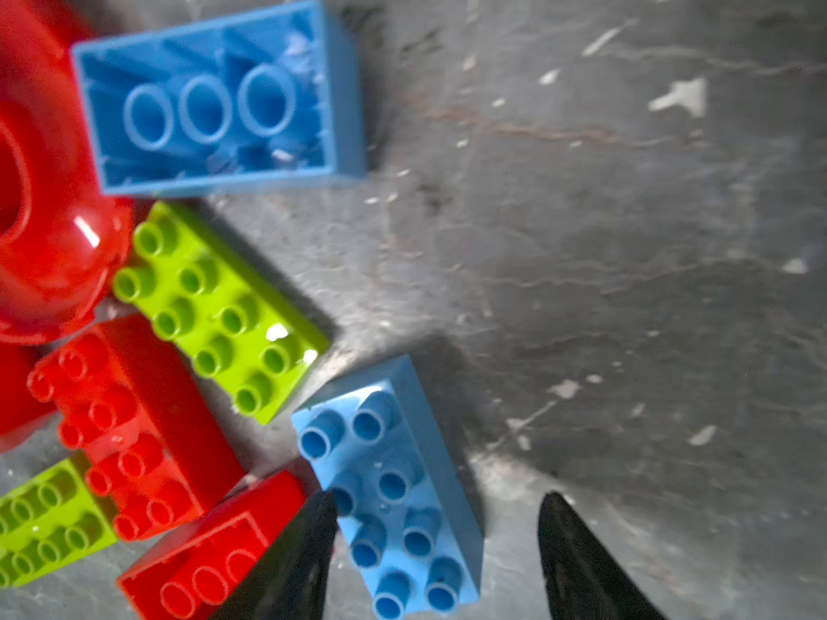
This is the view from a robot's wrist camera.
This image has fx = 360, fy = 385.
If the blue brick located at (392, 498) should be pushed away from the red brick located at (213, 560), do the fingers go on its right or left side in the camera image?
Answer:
left
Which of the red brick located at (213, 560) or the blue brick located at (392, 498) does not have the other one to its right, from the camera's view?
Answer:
the blue brick
